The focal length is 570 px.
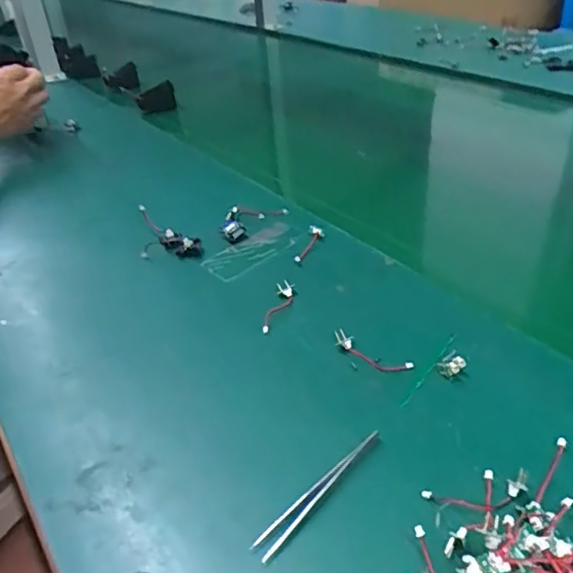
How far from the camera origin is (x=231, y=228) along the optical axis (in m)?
0.606

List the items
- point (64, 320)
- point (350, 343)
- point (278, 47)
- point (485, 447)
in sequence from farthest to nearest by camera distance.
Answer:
point (278, 47), point (64, 320), point (350, 343), point (485, 447)

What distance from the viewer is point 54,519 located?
33.4cm

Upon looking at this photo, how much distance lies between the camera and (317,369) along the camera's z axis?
425 mm

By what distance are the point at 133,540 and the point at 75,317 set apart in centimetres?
24.9

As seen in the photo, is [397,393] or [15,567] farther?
[15,567]

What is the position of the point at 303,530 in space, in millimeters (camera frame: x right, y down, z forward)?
(10, 135, 312)

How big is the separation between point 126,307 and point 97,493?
0.666ft

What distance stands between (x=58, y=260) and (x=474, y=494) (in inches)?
18.70

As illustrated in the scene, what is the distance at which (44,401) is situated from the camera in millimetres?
423

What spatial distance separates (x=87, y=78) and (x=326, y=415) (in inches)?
55.90

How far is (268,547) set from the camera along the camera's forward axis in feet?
0.992

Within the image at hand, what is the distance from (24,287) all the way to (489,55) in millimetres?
1181

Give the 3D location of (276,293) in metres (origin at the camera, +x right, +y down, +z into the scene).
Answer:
(-0.008, 0.007, 0.499)

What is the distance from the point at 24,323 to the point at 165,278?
0.437ft

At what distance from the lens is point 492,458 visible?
33.9 cm

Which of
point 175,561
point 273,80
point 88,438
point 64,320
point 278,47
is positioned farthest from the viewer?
point 273,80

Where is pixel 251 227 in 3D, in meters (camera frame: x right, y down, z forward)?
(-0.038, -0.064, 0.619)

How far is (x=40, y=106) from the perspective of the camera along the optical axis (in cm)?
97.3

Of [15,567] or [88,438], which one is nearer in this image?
[88,438]

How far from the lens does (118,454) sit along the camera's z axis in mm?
376

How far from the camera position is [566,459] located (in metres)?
0.337

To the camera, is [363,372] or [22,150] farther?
[22,150]
